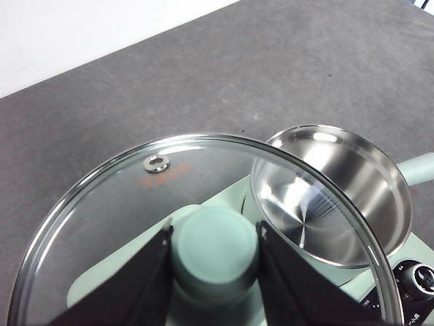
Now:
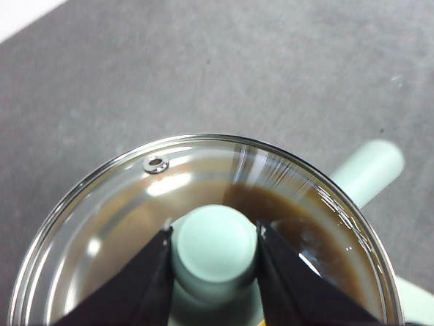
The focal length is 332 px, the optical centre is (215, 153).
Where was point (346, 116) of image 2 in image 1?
[422, 144]
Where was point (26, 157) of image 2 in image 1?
[199, 102]
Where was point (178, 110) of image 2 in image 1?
[300, 102]
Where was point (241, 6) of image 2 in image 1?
[366, 40]
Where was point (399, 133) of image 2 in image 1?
out of view
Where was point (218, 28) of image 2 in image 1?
[343, 52]
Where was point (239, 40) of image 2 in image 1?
[357, 65]
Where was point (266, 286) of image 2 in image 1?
on the gripper
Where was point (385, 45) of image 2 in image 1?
out of view
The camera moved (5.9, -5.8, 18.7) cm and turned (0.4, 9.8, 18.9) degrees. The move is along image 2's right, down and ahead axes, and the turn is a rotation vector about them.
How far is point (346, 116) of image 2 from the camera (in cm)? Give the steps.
Same point in image 1: (422, 144)
Lens distortion: small
With the camera's turn undone = (422, 144) rotated by (-0.4, -9.8, -18.9) degrees = (339, 95)
Parallax in y = 95 − 116 = -21 px
Pixels from centre = 95 − 153 = -58 px
Depth = (focal length × move down − pixels from centre × move ahead) / parallax = (332 × (-5.8) − (-58) × 18.7) / (-21) = (-1925.6 − (-1084.6)) / (-21) = -841 / (-21) = 40.0 cm
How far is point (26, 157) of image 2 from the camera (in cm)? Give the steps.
Same point in image 1: (199, 102)
Lens distortion: small
With the camera's turn undone = (199, 102) rotated by (-0.4, -9.8, -18.9) degrees = (126, 121)
Parallax in x = 126 − 26 = 100 px
Pixels from centre = 126 − 215 = -89 px
Depth = (focal length × move right − pixels from centre × move ahead) / parallax = (332 × 5.9 − (-89) × 18.7) / 100 = (1958.8 − (-1664.3)) / 100 = 3623.1 / 100 = 36.2 cm
